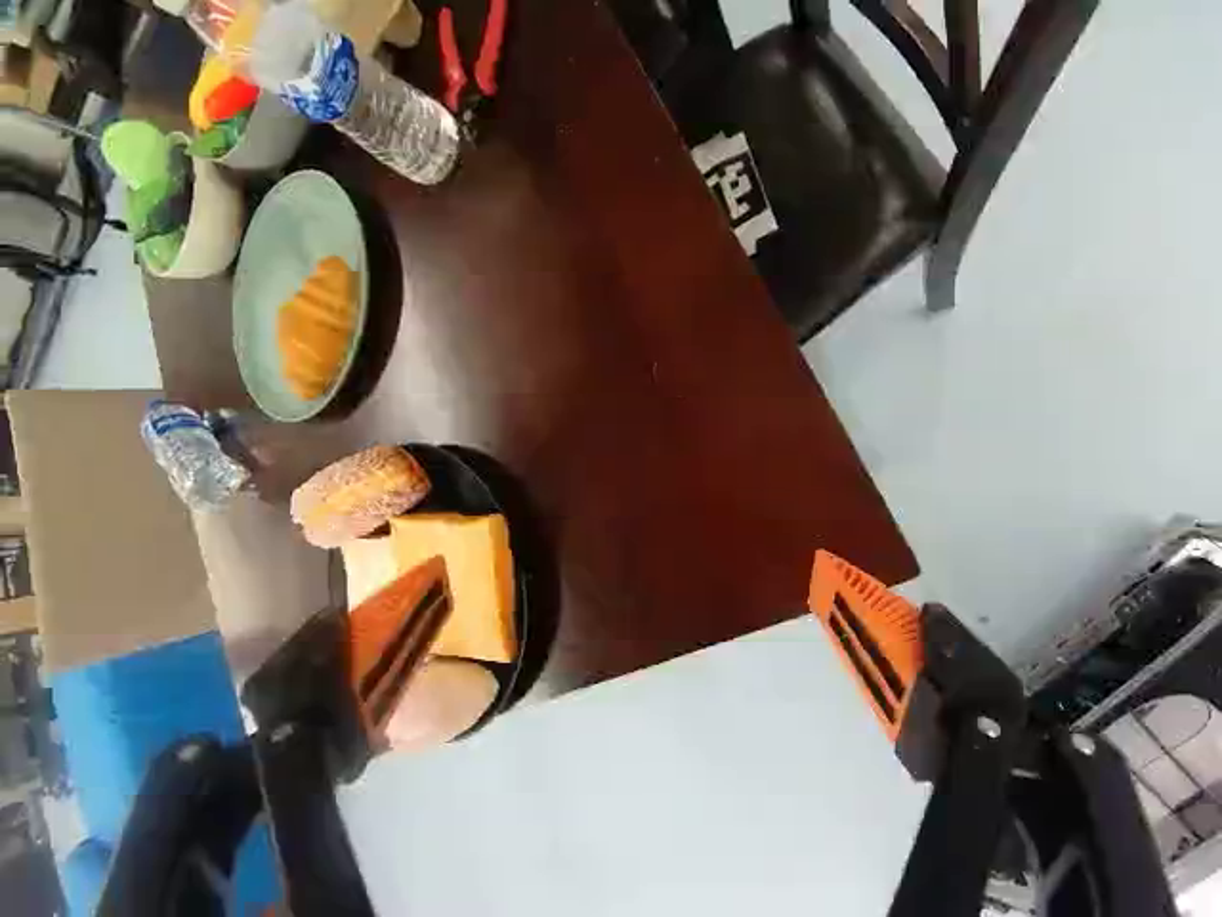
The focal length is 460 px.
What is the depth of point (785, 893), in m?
0.922
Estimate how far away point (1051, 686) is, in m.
0.753
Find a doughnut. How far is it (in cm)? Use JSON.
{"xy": [358, 497], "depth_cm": 35.8}
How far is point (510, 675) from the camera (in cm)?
34.6
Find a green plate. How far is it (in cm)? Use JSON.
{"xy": [256, 323], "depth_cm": 52.4}
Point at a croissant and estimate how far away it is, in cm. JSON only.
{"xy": [319, 329], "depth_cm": 42.7}
